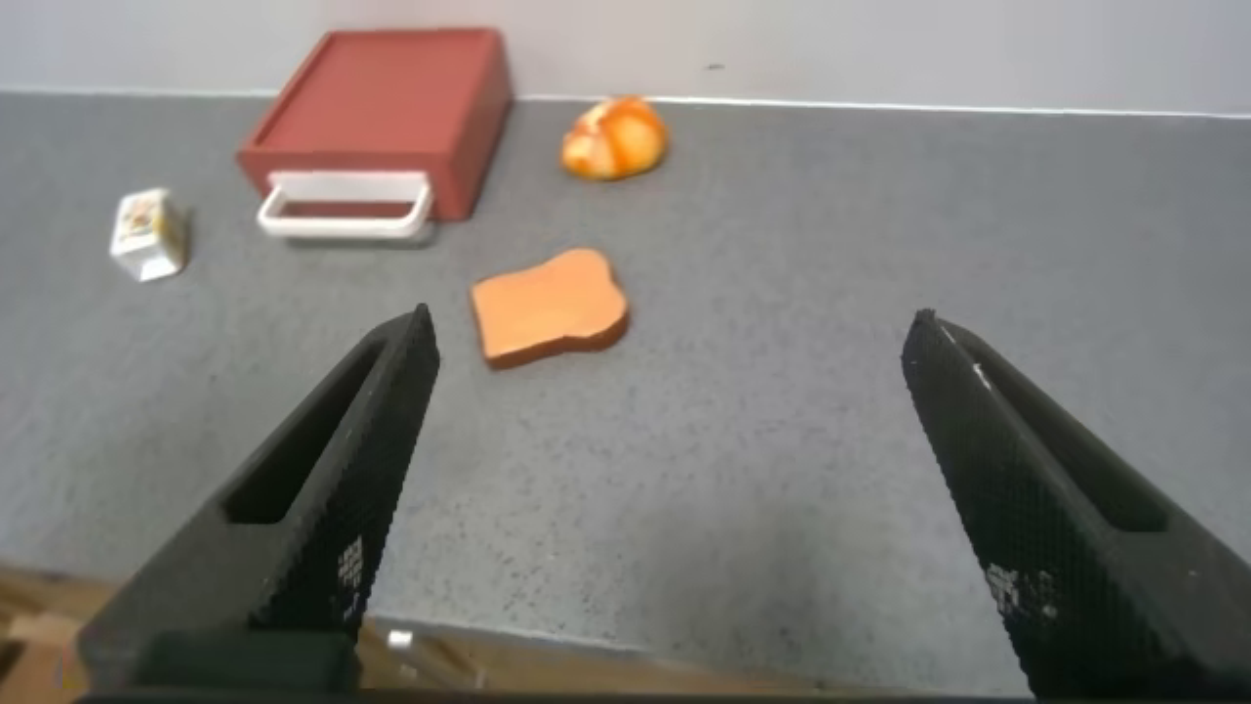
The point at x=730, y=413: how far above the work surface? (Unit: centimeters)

0.0 cm

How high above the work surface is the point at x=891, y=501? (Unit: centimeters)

0.0 cm

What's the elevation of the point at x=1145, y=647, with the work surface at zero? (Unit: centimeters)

32.8 cm

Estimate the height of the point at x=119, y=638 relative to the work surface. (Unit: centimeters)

34.2 cm

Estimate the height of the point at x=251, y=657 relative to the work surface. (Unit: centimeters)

34.1 cm

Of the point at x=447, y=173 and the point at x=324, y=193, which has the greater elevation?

the point at x=447, y=173

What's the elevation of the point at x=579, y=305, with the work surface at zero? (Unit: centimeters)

2.3 cm

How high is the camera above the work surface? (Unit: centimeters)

40.0 cm

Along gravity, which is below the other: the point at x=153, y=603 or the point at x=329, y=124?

the point at x=329, y=124

